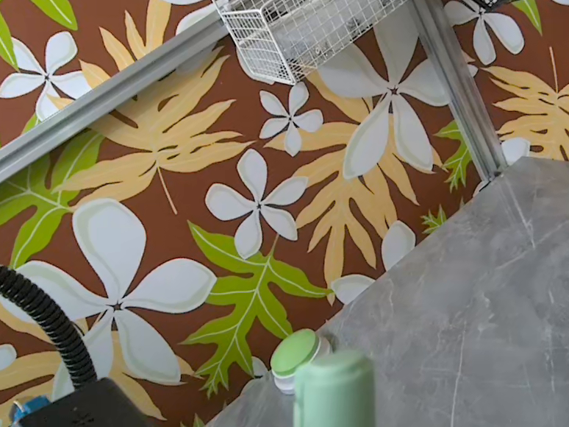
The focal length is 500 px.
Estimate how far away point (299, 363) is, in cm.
63.1
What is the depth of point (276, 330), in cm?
77.4
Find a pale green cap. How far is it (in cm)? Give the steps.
Pixel: (290, 347)
Endpoints: (272, 370), (316, 333)
Span in pixels = sqrt((316 - 272)**2 + (370 - 333)**2) = 57 px
Physical span ~ 7.2 cm
Distance from the camera = focal length * physical span / span in pixels = 500 * 7.2 / 57 = 63.2 cm
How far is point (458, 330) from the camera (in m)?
0.567
